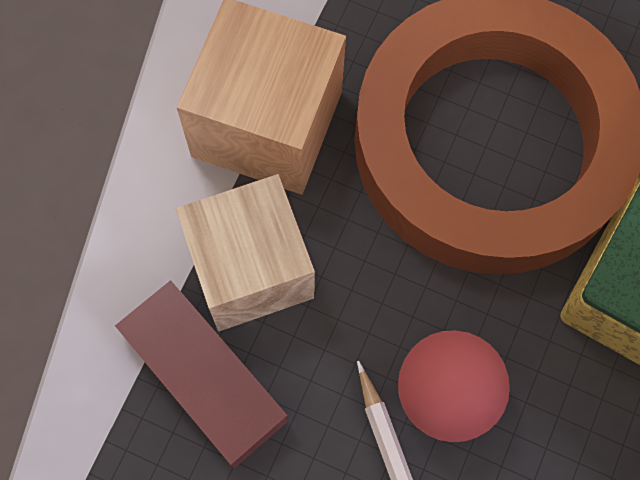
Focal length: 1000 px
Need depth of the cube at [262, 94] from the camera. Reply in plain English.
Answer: About 36.4 cm.
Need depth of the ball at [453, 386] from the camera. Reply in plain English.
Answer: About 34.3 cm.
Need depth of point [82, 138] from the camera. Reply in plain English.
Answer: About 128.0 cm.
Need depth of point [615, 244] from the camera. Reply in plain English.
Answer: About 35.9 cm.
